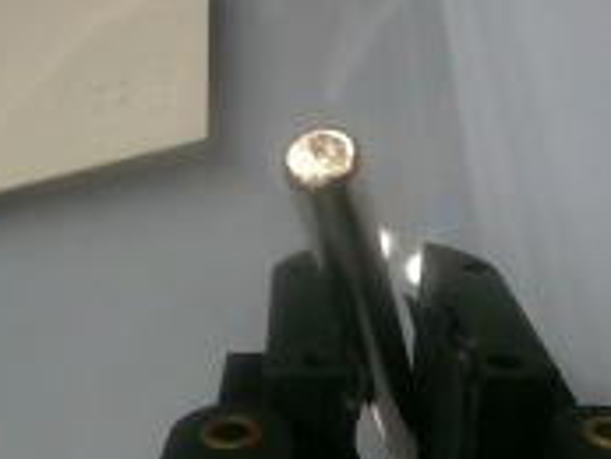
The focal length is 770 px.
- the surface at <72, 361> depth: 6.4 inches
- estimated depth of the surface at <510, 5>: 7.8 inches
- nearer item, the surface at <238, 425> vs the surface at <284, 213>: the surface at <238, 425>
- relative depth the surface at <436, 97> wrt the surface at <535, 453>: 4.4 inches
- the surface at <563, 65> distance to camera: 7.1 inches
